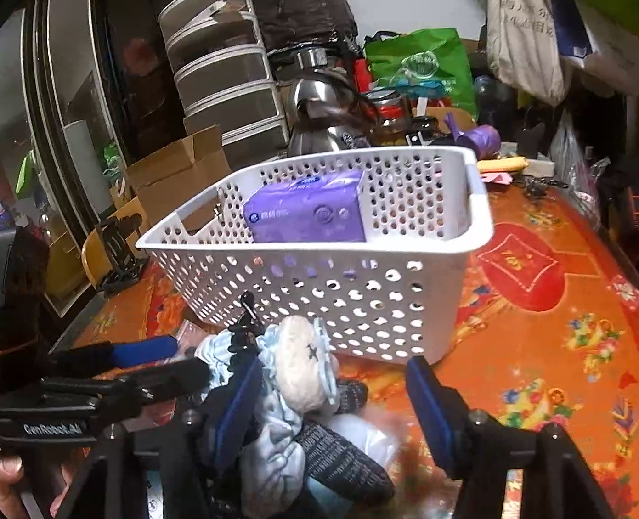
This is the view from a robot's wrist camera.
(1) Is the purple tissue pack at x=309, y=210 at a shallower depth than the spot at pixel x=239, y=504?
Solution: No.
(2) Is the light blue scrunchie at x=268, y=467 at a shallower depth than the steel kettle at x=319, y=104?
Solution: Yes.
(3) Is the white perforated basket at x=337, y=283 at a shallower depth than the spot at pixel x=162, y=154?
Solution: Yes.
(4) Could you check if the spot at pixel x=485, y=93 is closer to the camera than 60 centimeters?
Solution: No.
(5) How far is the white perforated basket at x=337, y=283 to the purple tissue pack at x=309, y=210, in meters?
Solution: Roughly 0.116 meters in a straight line.
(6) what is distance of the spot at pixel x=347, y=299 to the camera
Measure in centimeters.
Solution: The depth is 16.4 centimeters.
